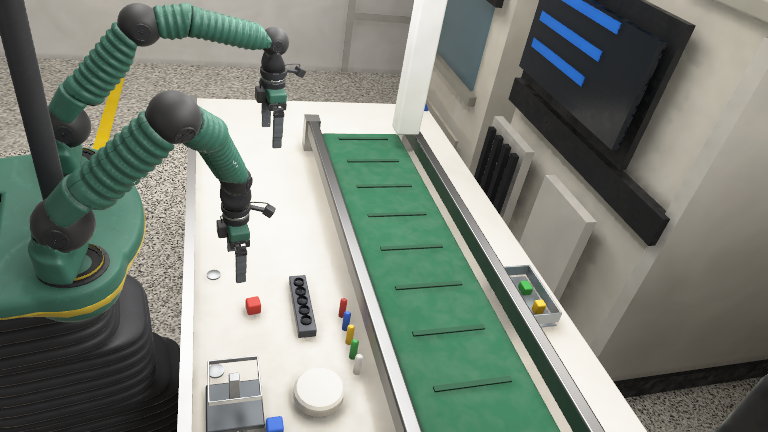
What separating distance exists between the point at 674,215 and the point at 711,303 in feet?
2.06

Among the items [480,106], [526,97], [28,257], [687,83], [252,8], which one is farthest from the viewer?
[252,8]

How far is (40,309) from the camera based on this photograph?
1049mm

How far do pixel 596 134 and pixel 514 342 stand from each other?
38.11 inches

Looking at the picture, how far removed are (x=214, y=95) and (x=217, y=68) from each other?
540mm

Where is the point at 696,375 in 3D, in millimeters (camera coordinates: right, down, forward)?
(1475, 753, 2593)

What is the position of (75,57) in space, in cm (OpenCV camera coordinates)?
(-251.9, -129.4, 448.7)

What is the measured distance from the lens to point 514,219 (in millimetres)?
3004

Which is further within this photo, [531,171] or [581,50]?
[531,171]

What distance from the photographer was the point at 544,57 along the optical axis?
2.44 meters

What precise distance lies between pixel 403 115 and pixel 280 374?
117.0cm

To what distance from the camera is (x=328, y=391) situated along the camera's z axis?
4.346 ft

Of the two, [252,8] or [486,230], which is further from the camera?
[252,8]

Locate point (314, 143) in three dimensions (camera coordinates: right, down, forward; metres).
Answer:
(-0.265, -0.277, 2.098)

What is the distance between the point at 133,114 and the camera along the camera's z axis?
3934 mm

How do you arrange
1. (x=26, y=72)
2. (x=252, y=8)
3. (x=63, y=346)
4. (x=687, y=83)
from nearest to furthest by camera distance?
(x=26, y=72) < (x=63, y=346) < (x=687, y=83) < (x=252, y=8)

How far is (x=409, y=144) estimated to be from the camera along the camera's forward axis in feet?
7.88

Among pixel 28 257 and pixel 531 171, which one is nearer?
pixel 28 257

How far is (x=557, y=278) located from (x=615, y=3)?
1137 millimetres

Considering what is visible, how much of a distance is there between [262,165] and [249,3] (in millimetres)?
2954

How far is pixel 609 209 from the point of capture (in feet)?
7.46

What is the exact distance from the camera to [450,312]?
1557 mm

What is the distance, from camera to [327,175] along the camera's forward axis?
6.267 ft
